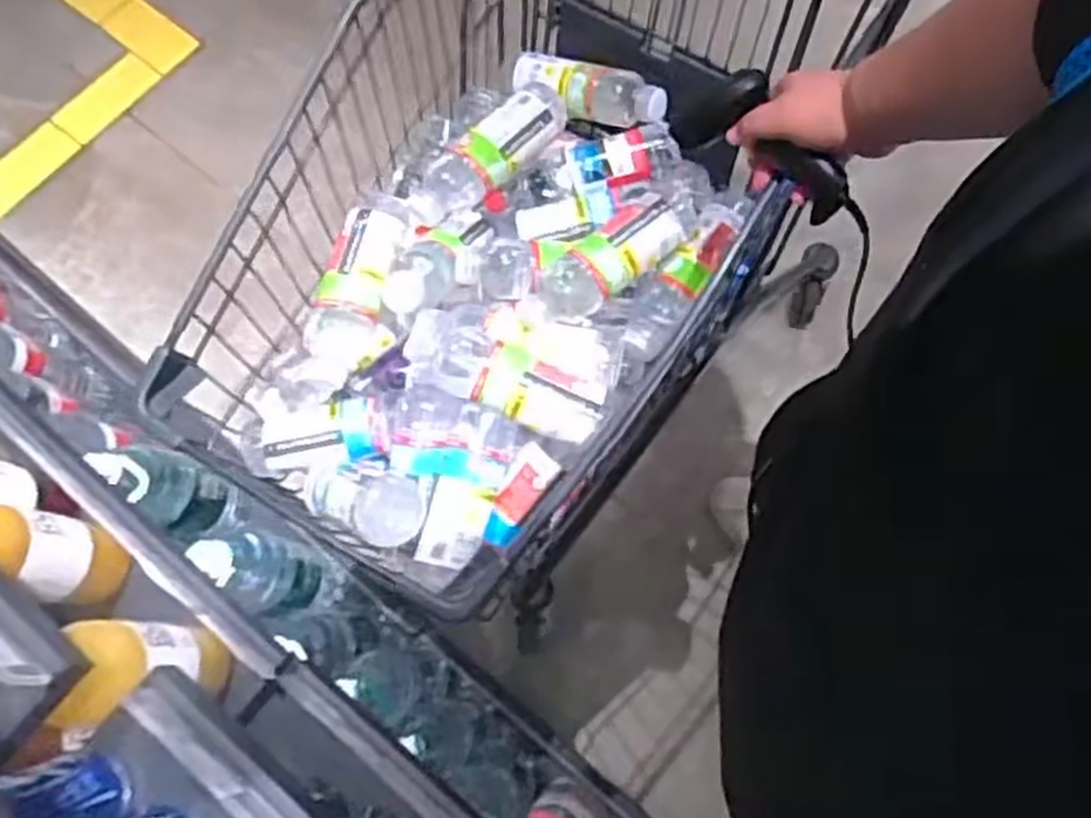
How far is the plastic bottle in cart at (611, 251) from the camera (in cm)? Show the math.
Endpoints: (544, 306), (704, 178)
True size ≈ 21.5 cm
Apparent size = sqrt((704 - 544)^2 + (306 - 178)^2) = 205 px
Focal length ≈ 890 px
Depth = focal length * true size / apparent size = 890 * 21.5 / 205 = 93.3 cm
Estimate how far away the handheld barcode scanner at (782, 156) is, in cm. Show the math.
Endpoints: (706, 88), (819, 225)
True size ≈ 14.9 cm
Apparent size = sqrt((819 - 706)^2 + (225 - 88)^2) = 178 px
Depth = focal length * true size / apparent size = 890 * 14.9 / 178 = 74.5 cm
